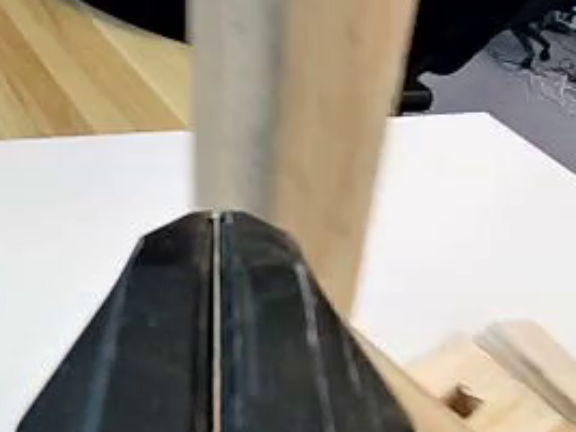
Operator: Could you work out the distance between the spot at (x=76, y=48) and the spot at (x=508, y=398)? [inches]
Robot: 14.7
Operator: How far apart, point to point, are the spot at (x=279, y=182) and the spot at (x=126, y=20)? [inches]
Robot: 19.5
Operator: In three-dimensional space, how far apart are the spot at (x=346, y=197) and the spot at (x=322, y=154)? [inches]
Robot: 0.6
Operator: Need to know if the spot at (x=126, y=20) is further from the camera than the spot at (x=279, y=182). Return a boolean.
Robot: true
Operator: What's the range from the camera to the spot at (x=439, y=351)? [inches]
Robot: 13.3
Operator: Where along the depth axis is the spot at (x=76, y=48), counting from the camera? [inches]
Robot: 19.1
